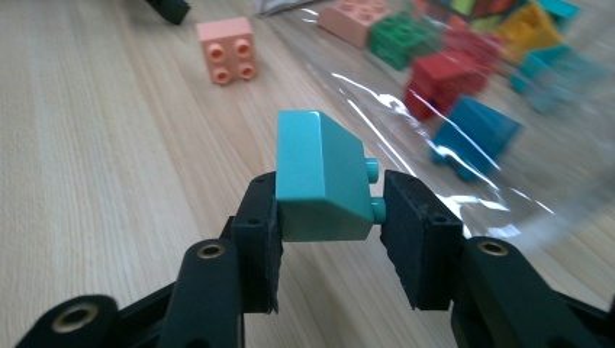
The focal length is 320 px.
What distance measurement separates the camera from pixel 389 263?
0.458 ft

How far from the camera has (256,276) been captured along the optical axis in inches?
2.83

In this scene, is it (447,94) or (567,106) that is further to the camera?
(567,106)

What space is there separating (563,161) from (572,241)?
50 millimetres

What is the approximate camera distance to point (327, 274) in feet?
0.447

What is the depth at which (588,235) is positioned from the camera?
5.83 inches

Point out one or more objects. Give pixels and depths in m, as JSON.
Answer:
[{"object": "teal brick", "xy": [324, 177], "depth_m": 0.084}]

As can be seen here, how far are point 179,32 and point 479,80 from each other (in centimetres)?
21.3

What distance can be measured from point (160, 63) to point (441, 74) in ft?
0.602

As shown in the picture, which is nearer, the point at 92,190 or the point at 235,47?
the point at 92,190

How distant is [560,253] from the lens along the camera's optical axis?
143 mm

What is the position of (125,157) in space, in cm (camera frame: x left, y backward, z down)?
(9.9, -17.2, -0.9)

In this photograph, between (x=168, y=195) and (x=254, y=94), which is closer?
(x=168, y=195)

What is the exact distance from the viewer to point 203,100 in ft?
0.649

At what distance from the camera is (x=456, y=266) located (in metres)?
0.071

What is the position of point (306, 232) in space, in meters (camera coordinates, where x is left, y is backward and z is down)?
(0.000, -0.094, 0.017)

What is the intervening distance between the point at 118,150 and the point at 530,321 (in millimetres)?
191

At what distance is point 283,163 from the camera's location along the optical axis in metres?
0.087
